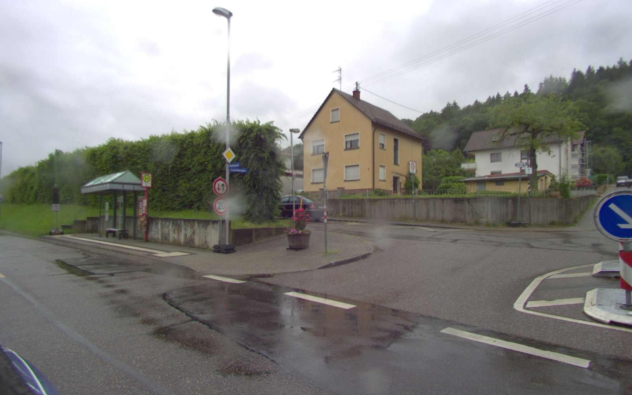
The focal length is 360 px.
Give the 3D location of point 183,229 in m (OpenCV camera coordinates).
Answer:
(-5.16, 1.20, 13.93)

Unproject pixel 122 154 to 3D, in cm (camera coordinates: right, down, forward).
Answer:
(-1212, -262, 2250)

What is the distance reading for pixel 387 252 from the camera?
10.4 meters

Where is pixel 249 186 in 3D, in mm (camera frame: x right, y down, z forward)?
(-2681, -411, 14395)

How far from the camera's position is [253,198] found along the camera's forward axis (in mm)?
14139

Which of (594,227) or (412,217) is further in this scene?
(412,217)

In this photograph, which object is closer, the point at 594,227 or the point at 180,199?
the point at 594,227

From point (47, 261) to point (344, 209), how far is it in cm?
1521

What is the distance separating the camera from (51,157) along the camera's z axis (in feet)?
106

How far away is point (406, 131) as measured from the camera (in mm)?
34464

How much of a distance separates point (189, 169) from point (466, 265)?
14335 mm

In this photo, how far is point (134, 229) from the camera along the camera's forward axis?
57.5 ft

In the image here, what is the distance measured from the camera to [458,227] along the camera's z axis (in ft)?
54.2

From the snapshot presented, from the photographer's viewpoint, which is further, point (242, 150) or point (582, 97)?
point (242, 150)

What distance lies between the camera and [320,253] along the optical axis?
1065cm

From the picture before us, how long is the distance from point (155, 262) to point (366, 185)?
22.0 m

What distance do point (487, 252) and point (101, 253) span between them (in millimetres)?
13544

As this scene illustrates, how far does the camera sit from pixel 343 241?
492 inches

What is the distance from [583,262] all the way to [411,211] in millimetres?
14457

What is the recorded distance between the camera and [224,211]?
1219 cm

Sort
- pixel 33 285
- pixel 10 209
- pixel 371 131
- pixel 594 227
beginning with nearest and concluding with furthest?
pixel 594 227 < pixel 33 285 < pixel 371 131 < pixel 10 209

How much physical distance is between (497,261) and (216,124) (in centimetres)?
1228

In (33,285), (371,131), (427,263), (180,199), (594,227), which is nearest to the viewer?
(594,227)
